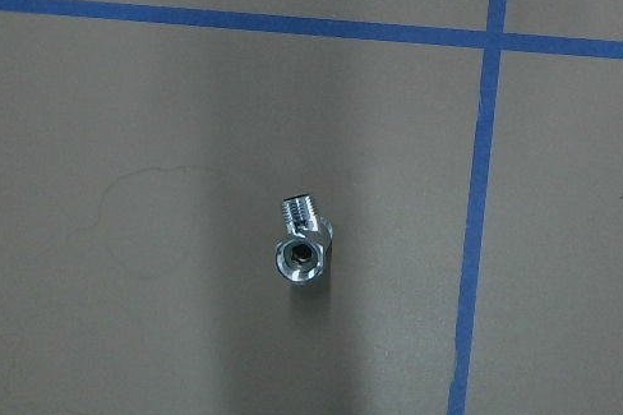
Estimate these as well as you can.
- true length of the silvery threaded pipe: 4.7 centimeters
